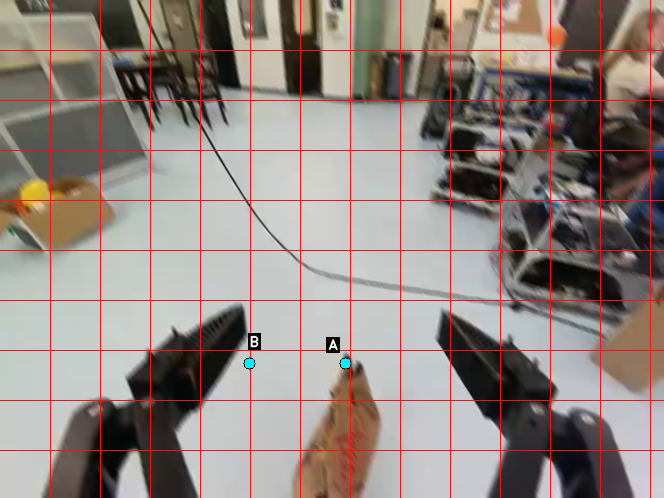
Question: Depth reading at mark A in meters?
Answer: 0.69 m.

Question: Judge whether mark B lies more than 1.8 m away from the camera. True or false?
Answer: False.

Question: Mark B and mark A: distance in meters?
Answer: 0.55 m.

